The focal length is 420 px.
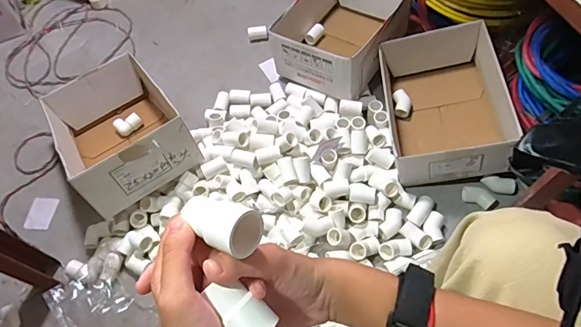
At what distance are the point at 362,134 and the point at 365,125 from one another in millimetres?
36

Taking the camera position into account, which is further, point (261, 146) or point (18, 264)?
point (261, 146)

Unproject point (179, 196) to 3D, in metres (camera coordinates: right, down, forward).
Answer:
(-0.221, 0.065, 0.849)

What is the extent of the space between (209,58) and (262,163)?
402 mm

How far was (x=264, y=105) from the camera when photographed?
38.67 inches

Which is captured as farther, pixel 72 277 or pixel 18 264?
pixel 72 277

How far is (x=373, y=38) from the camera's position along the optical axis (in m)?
0.887

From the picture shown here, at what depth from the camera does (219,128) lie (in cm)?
89.7

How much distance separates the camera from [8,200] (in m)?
0.901

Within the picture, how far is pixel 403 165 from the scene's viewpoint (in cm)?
80.2

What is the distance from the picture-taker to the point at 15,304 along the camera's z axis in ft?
2.605

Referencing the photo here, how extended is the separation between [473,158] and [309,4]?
0.543 meters

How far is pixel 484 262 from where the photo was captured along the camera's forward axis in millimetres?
362

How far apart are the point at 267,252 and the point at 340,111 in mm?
685

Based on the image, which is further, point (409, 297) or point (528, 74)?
point (528, 74)

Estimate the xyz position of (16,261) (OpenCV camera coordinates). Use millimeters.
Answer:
(-450, 160, 700)

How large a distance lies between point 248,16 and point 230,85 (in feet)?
0.874

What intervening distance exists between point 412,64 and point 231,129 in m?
0.443

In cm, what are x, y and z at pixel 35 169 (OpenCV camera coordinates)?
(-56.8, 1.3, 94.7)

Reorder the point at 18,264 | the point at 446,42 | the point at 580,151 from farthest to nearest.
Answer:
the point at 446,42 > the point at 18,264 > the point at 580,151

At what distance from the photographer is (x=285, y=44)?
92.7cm

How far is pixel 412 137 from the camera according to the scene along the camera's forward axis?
0.921 meters

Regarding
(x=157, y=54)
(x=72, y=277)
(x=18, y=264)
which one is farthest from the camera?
(x=157, y=54)
